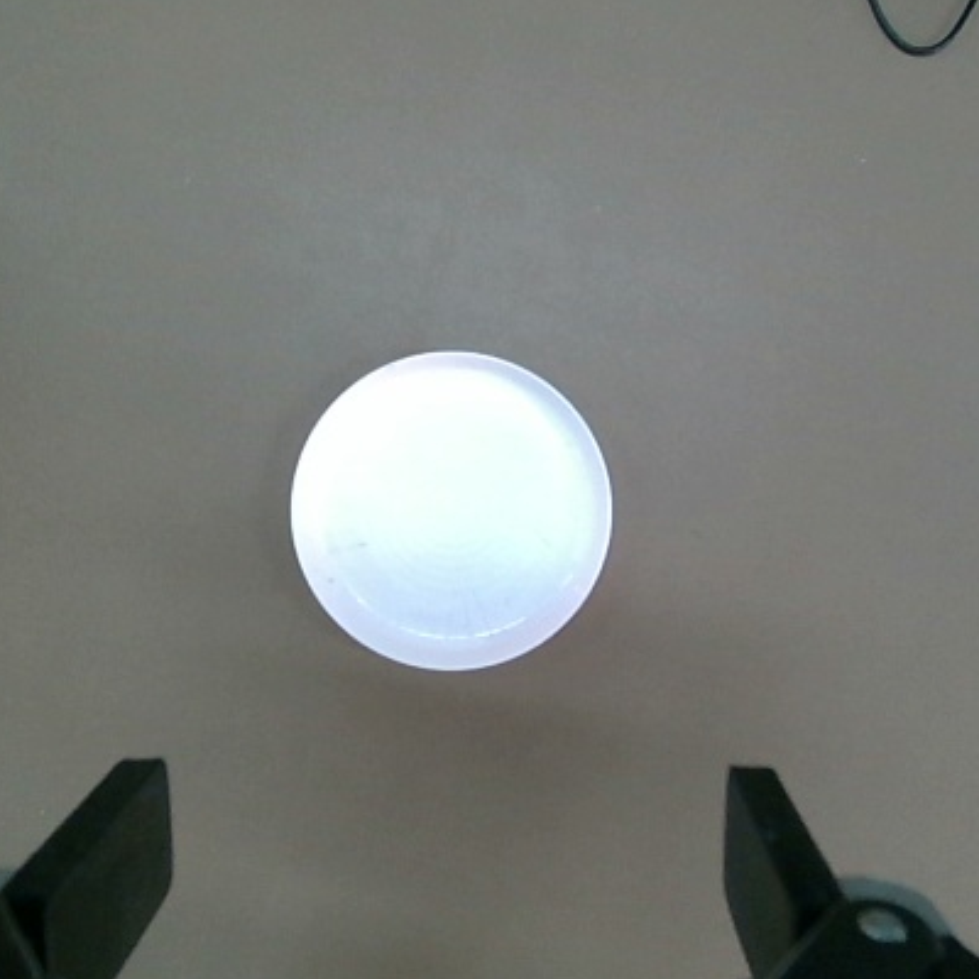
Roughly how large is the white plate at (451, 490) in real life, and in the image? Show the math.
Physical size ≈ 18.6 cm
Edges: (292, 511), (610, 511)
Size in pixels = 610 − 292 = 318 px
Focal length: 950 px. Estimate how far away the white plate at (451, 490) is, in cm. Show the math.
Distance from the camera = focal length × physical size / size in pixels = 950 × 18.6 / 318 = 55.6 cm
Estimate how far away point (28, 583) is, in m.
0.56
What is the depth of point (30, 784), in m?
0.57
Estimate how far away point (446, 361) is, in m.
0.55
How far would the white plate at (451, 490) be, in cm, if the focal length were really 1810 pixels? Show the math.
Distance from the camera = focal length × physical size / size in pixels = 1810 × 18.6 / 318 = 105.9 cm
